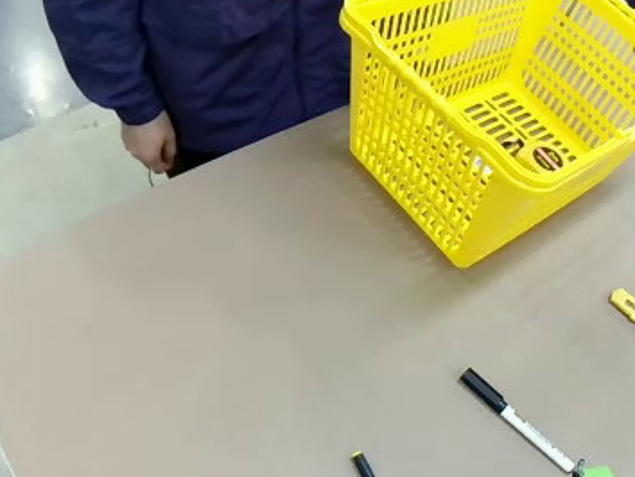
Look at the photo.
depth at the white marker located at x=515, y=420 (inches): 21.9
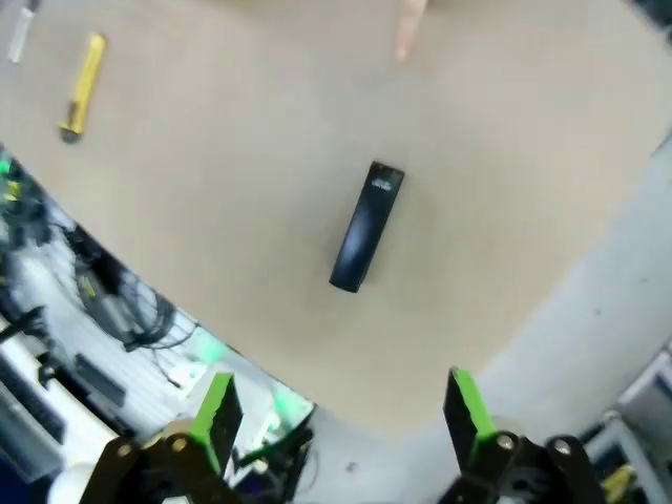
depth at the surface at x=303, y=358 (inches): 18.3
